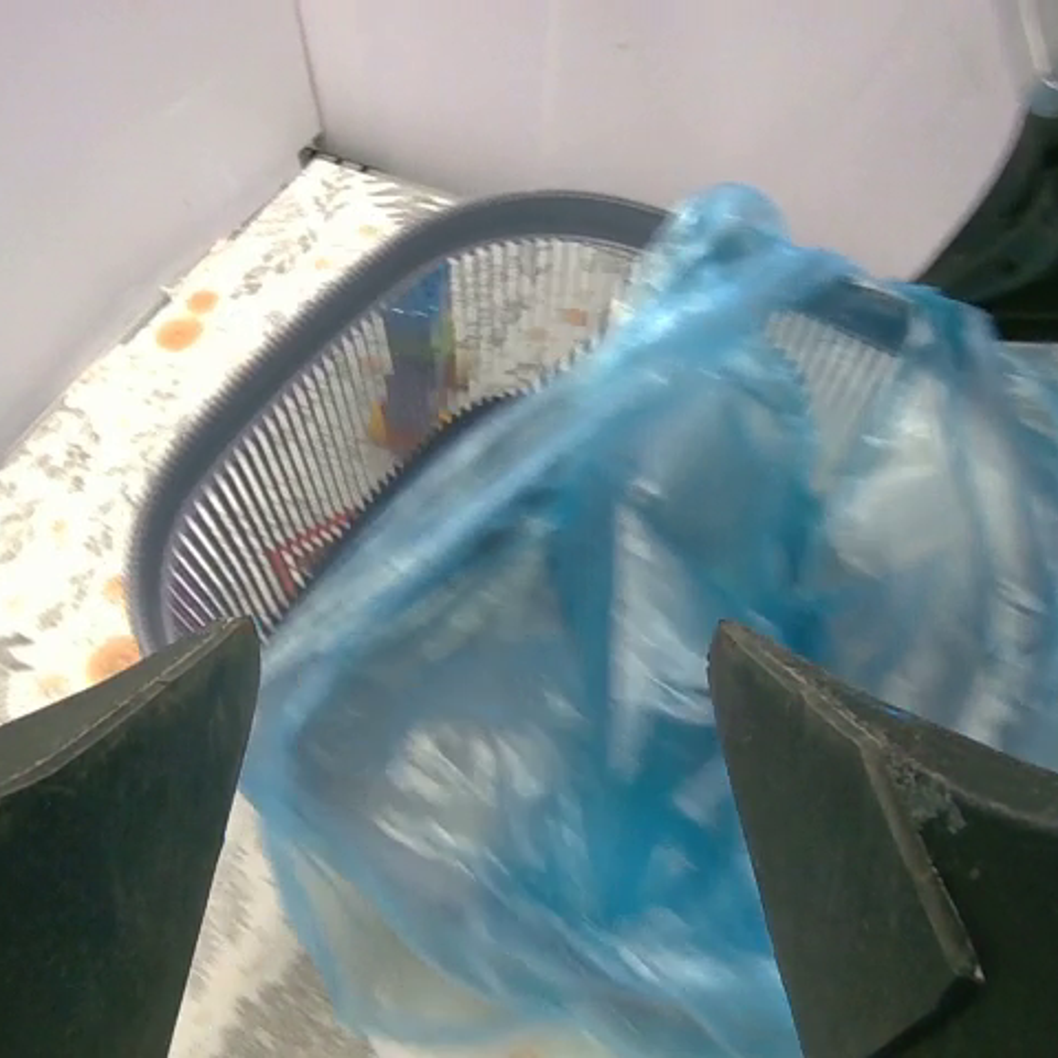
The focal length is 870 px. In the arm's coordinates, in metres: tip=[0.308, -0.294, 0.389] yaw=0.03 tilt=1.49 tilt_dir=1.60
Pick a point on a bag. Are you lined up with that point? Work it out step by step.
Bag: pixel (448, 759)
Spot straight below the gripper: (485, 772)
Offset right in the picture ≈ -0.009 m
Offset up in the picture ≈ 0.003 m
Picture right, in the arm's axes = (cos(yaw), sin(yaw)) = (cos(0.03), sin(0.03)) = (1.000, 0.030)
Picture up, in the arm's axes = (-sin(yaw), cos(yaw)) = (-0.030, 1.000)
Move = offset right * picture right + offset up * picture up = -0.009 * (1.000, 0.030) + 0.003 * (-0.030, 1.000) = (-0.009, 0.003) m
Target = tip + move = (0.308, -0.294) + (-0.009, 0.003) = (0.299, -0.291) m
Distance to move = sqrt((-0.009)^2 + 0.003^2) = 0.009 m
Lined up (within 0.02 m)? 0.009 < 0.02, so yes
